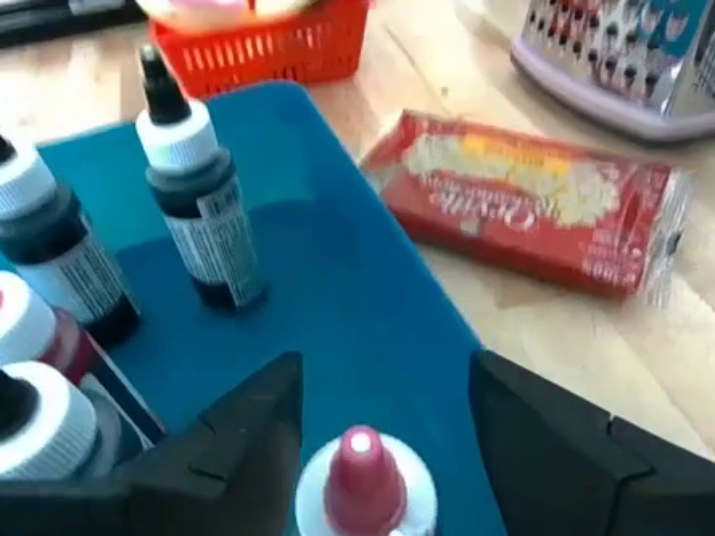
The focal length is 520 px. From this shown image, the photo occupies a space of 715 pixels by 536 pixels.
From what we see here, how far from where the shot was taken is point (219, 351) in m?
0.237

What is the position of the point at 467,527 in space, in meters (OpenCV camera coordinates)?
(0.039, 0.091, 0.182)

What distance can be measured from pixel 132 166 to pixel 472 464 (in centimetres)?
21.1

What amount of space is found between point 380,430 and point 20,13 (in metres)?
0.532

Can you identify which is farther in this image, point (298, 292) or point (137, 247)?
point (137, 247)

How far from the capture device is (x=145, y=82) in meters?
0.176

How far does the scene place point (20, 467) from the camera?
0.334ft

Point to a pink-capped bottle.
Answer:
[363,486]

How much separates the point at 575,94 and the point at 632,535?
0.316m

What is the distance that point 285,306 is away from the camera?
0.829 ft

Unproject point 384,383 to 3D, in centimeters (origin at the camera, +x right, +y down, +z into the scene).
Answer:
(1.1, 4.9, 22.2)

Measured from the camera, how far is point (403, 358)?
223 mm

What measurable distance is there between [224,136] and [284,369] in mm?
205

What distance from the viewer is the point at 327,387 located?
8.76 inches

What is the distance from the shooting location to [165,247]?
28.4 cm

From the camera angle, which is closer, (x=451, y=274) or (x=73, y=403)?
(x=73, y=403)

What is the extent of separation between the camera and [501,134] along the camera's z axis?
315 millimetres

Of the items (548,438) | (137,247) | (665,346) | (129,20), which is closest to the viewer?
(548,438)
